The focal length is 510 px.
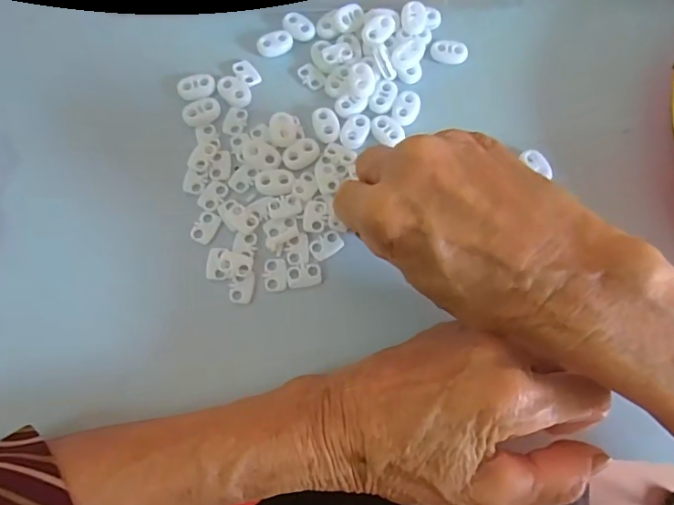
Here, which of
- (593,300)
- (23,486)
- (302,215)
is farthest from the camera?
(302,215)

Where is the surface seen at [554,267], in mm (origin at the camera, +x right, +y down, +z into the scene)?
(78, 5, 183)

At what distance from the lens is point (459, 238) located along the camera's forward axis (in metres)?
0.189

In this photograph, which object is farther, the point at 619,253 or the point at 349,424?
the point at 349,424

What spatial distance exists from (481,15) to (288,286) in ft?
0.685

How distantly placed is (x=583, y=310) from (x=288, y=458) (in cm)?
12.8

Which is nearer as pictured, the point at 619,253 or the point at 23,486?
the point at 619,253

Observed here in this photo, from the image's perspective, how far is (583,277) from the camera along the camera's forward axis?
180mm

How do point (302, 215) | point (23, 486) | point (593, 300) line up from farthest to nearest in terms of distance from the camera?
point (302, 215), point (23, 486), point (593, 300)

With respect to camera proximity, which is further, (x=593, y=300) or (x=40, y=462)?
(x=40, y=462)

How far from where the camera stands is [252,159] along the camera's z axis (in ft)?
0.948

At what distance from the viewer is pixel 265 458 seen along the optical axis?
0.210m

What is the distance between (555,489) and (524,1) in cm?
28.2

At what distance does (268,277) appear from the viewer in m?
0.273

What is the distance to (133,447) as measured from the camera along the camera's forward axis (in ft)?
0.713

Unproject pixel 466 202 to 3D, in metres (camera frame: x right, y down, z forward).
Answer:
(0.048, -0.018, 0.189)

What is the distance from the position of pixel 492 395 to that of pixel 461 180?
8.1 cm

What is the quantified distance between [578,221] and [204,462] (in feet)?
0.570

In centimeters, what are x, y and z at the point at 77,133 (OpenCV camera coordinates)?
(-14.8, -6.8, 29.4)

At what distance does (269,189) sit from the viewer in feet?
0.933

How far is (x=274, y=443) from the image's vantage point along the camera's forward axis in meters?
0.212

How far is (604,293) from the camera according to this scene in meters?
0.177

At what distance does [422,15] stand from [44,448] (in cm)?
30.3
